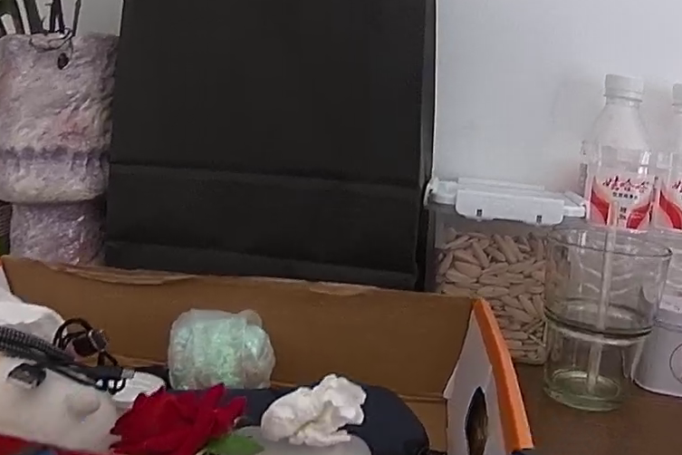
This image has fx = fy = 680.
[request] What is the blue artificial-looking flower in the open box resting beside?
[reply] The flower is red rather than blue, and it rests beside a crumpled white item.
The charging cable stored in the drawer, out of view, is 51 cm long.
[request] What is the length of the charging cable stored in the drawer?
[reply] 51 cm
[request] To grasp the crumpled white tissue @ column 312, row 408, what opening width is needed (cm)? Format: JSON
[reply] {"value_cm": 2.4}
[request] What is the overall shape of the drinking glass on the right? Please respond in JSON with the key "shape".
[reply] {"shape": "cylindrical"}
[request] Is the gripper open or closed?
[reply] The gripper is not visible.
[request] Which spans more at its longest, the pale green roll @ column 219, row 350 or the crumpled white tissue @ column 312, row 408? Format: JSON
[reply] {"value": "pale green roll"}
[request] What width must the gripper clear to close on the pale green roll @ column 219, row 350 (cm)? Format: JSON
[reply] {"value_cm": 4.2}
